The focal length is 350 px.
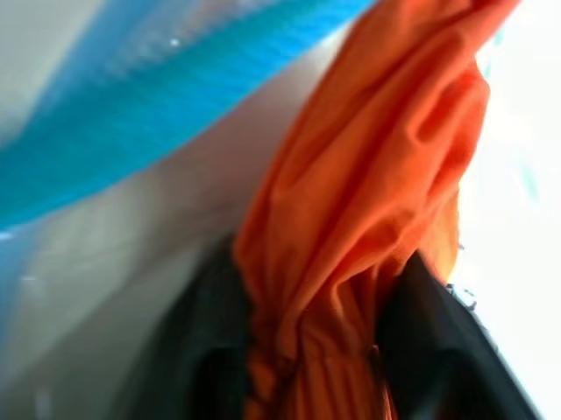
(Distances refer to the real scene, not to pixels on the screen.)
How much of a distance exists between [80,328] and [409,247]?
0.237 ft

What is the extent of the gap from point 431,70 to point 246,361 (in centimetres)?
6.5

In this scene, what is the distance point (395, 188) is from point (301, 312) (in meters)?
0.030

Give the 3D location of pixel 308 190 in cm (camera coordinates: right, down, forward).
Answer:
(0.6, -0.4, 6.6)

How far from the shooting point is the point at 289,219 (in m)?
0.067

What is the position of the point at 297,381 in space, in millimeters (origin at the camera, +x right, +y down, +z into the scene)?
(4, 35, 69)

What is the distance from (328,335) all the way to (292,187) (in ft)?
0.101

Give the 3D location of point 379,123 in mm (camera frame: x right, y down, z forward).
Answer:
(20, -16, 65)

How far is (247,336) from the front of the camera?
66mm

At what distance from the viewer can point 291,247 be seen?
6.8 centimetres

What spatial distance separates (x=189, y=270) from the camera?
0.081 metres

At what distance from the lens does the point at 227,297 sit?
0.066 m

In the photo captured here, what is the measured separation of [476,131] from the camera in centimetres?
7.5

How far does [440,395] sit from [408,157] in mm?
44

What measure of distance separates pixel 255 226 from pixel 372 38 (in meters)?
0.043

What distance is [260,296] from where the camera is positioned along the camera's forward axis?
0.235ft

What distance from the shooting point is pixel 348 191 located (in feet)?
0.216

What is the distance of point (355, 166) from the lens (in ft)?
0.215
